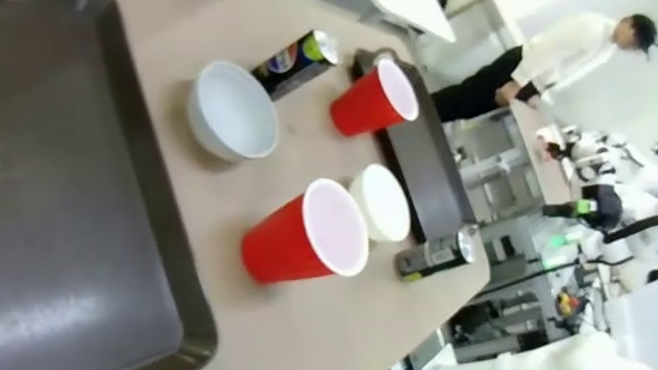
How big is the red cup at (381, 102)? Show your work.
Actual size ≈ 13.3 cm
Opposite edges: (345, 135), (409, 79)
Apparent size = √((409 - 345)² + (135 - 79)²) = 85 px
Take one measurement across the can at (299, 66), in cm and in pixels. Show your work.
Actual size ≈ 4.7 cm
Opposite edges: (288, 46), (308, 80)
Apparent size = √((308 - 288)² + (80 - 46)²) = 39 px
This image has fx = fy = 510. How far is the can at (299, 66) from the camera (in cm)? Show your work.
Distance from the camera = focal length · actual size / apparent size = 510 · 4.7 / 39 = 61.5 cm
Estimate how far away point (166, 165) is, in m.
0.46
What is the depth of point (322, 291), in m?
0.62
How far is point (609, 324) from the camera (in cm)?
218.3
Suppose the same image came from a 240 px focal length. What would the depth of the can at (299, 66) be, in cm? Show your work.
Distance from the camera = focal length · actual size / apparent size = 240 · 4.7 / 39 = 28.9 cm
